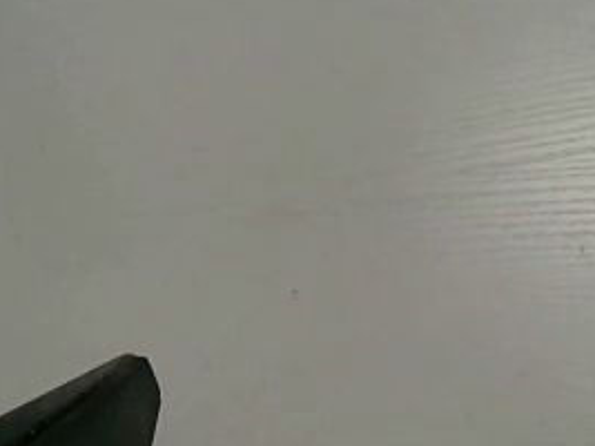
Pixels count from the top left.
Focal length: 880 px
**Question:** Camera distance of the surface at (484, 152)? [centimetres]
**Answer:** 40 centimetres from the camera.

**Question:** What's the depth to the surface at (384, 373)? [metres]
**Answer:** 0.42 metres from the camera.

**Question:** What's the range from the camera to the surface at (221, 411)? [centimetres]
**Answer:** 47 centimetres from the camera.

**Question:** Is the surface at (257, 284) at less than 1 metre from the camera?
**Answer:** Yes

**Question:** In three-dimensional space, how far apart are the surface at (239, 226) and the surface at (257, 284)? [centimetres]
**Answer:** Around 3 centimetres.

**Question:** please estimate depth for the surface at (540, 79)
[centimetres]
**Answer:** Somewhere near 39 centimetres.

